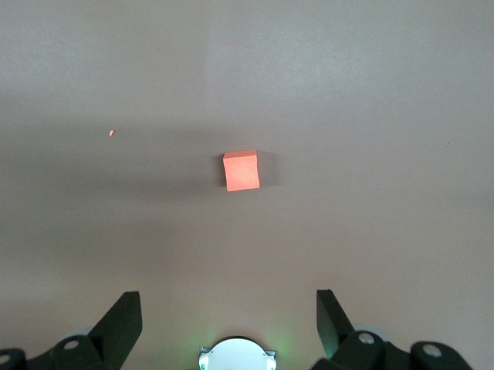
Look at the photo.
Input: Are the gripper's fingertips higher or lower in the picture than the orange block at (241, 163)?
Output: lower
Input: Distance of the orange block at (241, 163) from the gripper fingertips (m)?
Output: 0.387 meters
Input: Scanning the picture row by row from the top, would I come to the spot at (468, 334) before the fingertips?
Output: no
